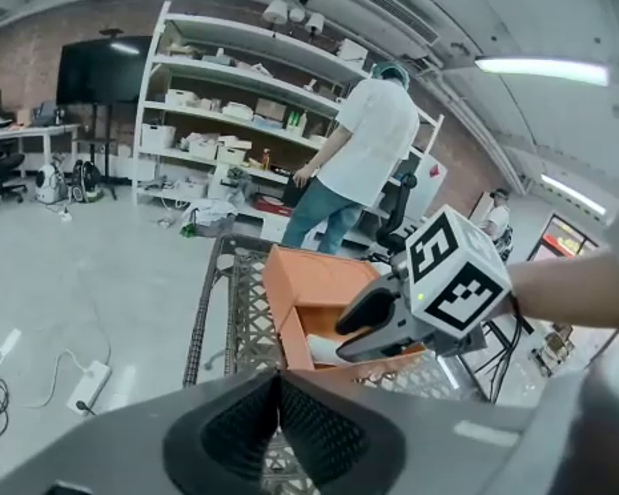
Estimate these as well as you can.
- How far away does the person at (356, 156) sit from the point where this was shot?
- Somewhere near 1087 millimeters.
- The box at (321, 286) is how far from the camera?
- 341 millimeters.
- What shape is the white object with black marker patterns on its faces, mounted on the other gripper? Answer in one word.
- Cube
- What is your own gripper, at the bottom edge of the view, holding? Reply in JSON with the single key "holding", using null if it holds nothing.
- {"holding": null}
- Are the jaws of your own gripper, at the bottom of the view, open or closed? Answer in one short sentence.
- Your gripper's jaws are closed.
- what depth is the surface at (137, 139) at
- It's about 1376 millimeters away.
